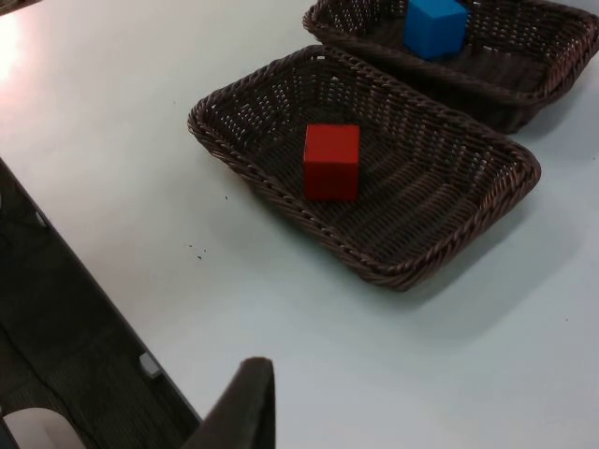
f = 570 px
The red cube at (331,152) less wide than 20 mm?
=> No.
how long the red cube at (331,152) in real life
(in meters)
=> About 0.07 m.
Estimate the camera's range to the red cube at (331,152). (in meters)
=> About 0.50 m.
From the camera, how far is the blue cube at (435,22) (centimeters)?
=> About 63 cm.
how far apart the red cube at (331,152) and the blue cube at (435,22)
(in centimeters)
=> About 24 cm.
